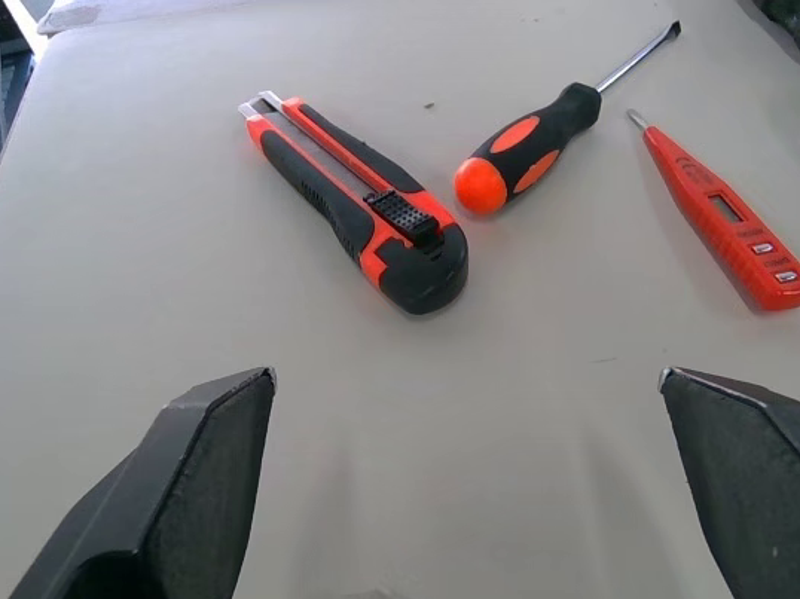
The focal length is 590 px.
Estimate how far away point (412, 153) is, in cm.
24.6
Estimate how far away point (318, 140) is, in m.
0.236
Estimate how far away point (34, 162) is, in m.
0.274
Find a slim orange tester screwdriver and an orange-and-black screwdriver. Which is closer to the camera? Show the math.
Slim orange tester screwdriver: at (776, 281), depth ≈ 18.3 cm
Orange-and-black screwdriver: at (519, 155), depth ≈ 21.4 cm
Comparison: 18.3 < 21.4
Closer to the camera: slim orange tester screwdriver
